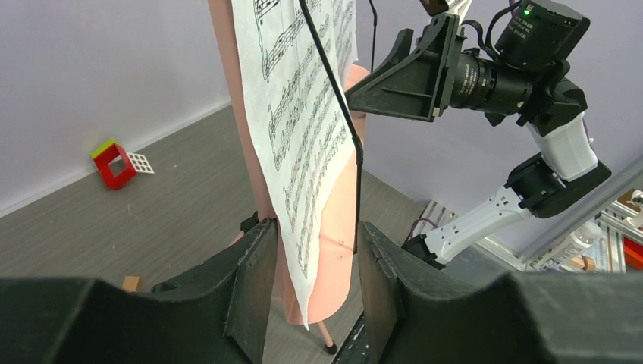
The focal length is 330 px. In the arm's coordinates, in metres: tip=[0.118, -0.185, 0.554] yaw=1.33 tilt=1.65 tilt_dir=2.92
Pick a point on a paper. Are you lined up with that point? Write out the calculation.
Paper: at (300, 136)
Spot straight below the gripper: (299, 271)
Gap right in the image ≈ -0.010 m
Gap up in the image ≈ 0.060 m
Image right, in the arm's axes = (cos(yaw), sin(yaw)) = (cos(1.33), sin(1.33)) = (0.238, 0.971)
Image up, in the arm's axes = (-sin(yaw), cos(yaw)) = (-0.971, 0.238)
Move = gap right × image right + gap up × image up = -0.010 × (0.238, 0.971) + 0.060 × (-0.971, 0.238) = (-0.061, 0.005) m
Goal = tip + move = (0.118, -0.185) + (-0.061, 0.005) = (0.057, -0.180) m
Length of the move = √((-0.061)² + 0.005²) = 0.061 m
Lined up (within 0.02 m)? 0.061 ≥ 0.02, so no
